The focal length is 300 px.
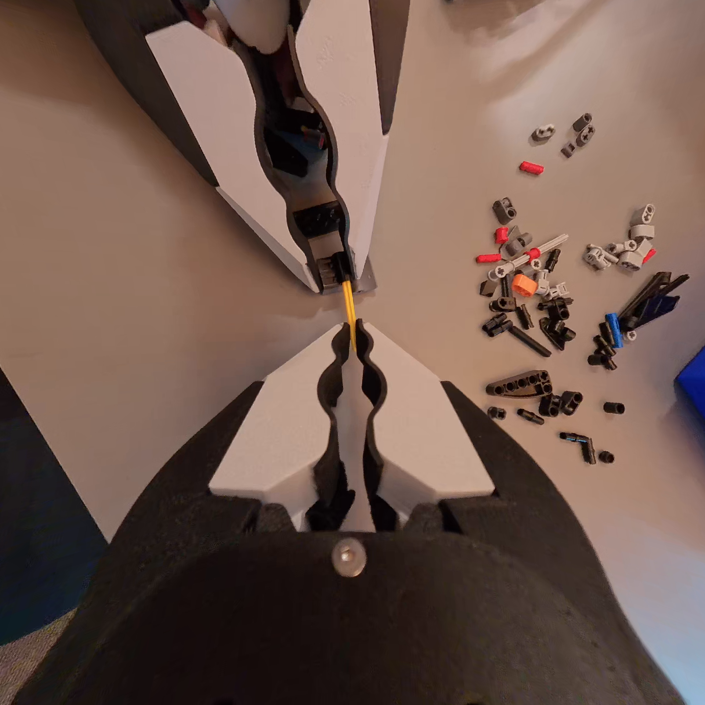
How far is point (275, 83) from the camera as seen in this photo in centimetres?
16.4

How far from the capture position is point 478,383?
7.19 inches

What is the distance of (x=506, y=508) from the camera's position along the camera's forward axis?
0.198ft

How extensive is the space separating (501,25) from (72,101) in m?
0.269

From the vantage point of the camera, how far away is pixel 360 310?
0.567 ft

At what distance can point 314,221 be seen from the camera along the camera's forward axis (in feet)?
0.556

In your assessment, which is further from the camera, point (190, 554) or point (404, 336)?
point (404, 336)

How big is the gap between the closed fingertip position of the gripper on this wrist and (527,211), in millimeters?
148

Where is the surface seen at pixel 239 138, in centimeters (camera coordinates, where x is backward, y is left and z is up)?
(-10.5, 4.0, 7.6)

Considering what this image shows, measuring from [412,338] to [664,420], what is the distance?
0.191m

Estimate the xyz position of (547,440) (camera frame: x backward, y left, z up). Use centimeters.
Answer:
(-18.8, -12.4, -5.6)

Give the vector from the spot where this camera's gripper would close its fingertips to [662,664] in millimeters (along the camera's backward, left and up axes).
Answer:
(-37, -199, -215)

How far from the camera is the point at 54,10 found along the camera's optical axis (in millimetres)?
153

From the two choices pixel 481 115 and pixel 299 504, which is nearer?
pixel 299 504

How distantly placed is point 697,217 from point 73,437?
428mm

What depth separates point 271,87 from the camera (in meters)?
0.164

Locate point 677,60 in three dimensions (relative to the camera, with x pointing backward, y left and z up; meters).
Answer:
(-0.231, -0.254, 0.228)

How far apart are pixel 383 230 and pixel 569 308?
0.136m

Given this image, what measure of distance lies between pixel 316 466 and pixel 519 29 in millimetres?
313

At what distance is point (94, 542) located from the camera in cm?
23.9

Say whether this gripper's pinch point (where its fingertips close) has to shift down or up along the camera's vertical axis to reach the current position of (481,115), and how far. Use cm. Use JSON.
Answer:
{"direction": "up", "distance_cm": 14.2}

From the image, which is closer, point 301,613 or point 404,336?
point 301,613

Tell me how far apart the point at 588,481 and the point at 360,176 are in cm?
22.6

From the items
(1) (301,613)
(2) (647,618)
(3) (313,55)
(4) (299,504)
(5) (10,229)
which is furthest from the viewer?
(2) (647,618)

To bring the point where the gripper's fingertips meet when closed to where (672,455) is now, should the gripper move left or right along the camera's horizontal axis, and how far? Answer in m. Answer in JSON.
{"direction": "right", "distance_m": 0.220}

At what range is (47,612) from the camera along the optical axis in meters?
0.237

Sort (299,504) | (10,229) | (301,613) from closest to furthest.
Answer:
(301,613) → (299,504) → (10,229)
